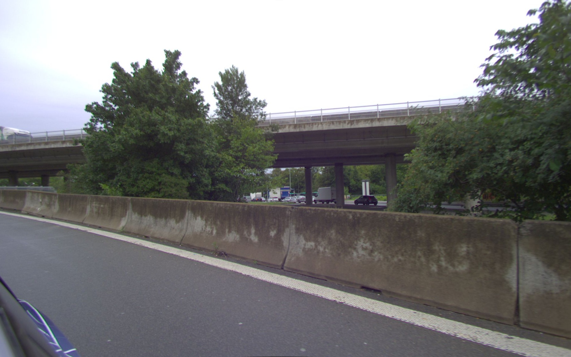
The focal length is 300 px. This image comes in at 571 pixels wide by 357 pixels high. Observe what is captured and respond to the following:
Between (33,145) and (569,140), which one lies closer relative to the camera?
(569,140)

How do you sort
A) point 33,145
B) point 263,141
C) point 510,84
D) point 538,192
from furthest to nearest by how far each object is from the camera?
point 33,145 > point 263,141 > point 538,192 > point 510,84

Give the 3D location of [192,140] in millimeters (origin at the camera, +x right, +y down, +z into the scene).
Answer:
(-3782, -1526, 12664)

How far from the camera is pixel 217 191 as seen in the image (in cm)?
1603

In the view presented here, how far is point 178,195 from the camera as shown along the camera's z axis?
38.0ft

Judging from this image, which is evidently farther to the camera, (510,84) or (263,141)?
(263,141)

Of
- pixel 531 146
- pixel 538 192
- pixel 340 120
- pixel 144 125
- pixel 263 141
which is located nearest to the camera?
pixel 531 146

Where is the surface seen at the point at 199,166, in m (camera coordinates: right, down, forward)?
(-3.67, -0.49, 13.41)

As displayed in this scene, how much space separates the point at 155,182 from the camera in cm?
1193

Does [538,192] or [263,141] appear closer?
[538,192]

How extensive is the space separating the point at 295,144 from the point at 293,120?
7.08 feet

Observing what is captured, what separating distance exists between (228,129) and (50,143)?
28.6 metres

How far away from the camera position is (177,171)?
1207cm

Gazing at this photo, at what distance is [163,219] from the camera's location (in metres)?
7.42

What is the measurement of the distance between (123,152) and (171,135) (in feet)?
6.66

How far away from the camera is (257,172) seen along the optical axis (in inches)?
729

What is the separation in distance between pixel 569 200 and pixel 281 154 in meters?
26.4

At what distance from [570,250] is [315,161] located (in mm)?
41502

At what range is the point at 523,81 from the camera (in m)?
4.01

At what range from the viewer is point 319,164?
144 ft

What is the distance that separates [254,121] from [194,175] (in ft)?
15.0

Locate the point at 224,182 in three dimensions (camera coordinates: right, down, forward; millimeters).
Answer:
(-3216, 254, 16855)

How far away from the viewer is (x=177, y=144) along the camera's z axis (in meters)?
12.3
